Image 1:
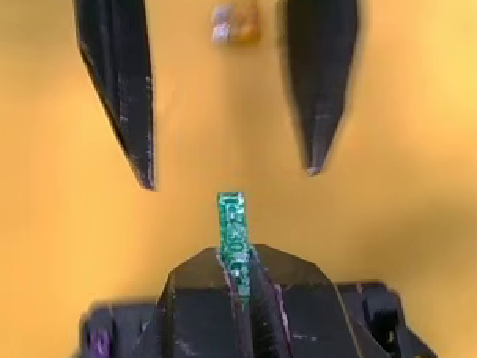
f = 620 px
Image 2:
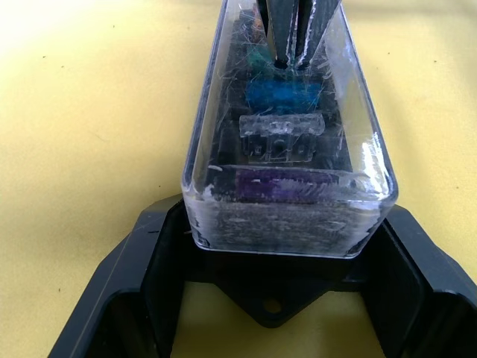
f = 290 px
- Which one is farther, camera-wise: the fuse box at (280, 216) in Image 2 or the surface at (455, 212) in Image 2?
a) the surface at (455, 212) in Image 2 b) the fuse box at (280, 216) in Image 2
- a)
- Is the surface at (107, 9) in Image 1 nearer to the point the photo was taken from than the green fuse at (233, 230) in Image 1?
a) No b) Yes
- a)
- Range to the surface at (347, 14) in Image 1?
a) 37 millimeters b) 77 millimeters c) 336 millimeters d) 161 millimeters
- d)
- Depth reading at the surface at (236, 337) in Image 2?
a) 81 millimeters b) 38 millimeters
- a)
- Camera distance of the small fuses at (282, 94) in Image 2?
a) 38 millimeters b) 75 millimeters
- b)
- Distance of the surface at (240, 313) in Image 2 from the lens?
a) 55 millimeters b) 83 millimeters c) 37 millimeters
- b)
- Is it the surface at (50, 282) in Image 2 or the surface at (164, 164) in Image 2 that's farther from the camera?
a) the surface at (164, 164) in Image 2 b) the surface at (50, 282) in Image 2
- a)
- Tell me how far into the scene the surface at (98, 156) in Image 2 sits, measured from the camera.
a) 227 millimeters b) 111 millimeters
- b)
